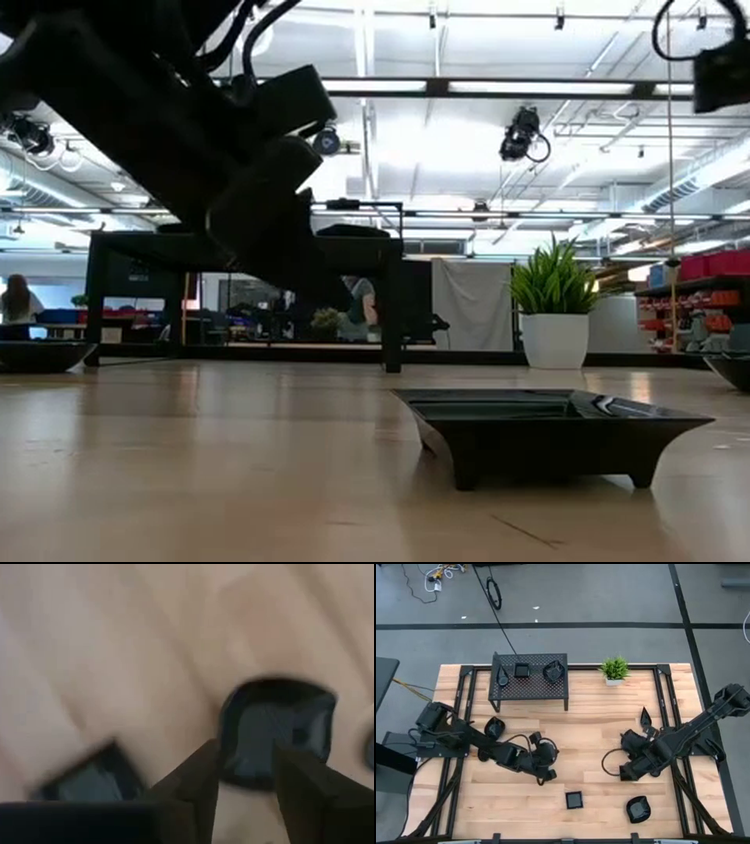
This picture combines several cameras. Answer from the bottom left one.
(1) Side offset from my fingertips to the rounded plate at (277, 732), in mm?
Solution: Right 28 millimeters.
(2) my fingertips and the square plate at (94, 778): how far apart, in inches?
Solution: Approx. 4.5 inches.
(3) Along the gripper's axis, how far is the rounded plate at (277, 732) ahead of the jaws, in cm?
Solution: Approx. 6.8 centimeters.
